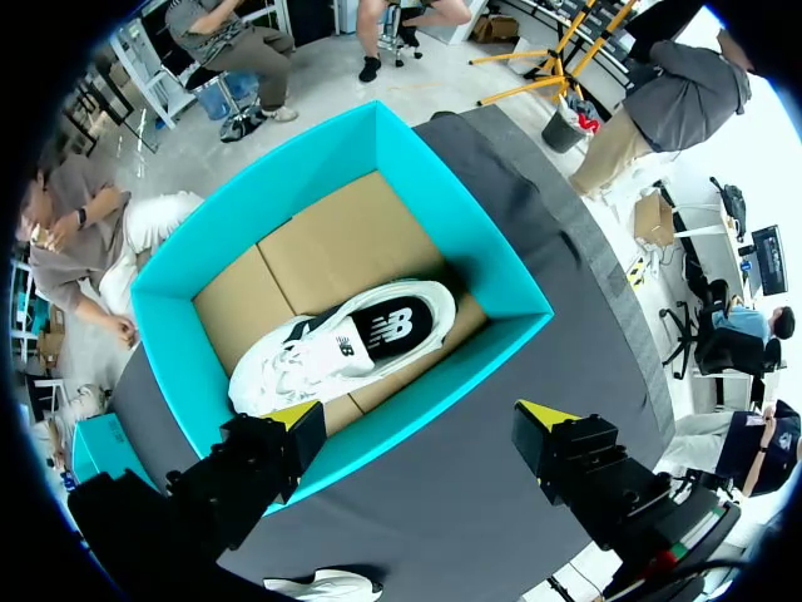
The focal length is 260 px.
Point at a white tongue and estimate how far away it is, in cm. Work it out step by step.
Pixel: (341, 351)
Opposite edges: (329, 331), (351, 376)
Size in the image = √((351 - 329)² + (376 - 331)²) = 50 px
Actual size ≈ 4.6 cm
Depth = focal length · actual size / size in the image = 260 · 4.6 / 50 = 23.9 cm
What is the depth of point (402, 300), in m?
0.291
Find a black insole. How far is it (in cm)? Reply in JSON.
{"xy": [396, 325], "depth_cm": 29.1}
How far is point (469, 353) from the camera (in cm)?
28.9
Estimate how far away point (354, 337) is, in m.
0.233
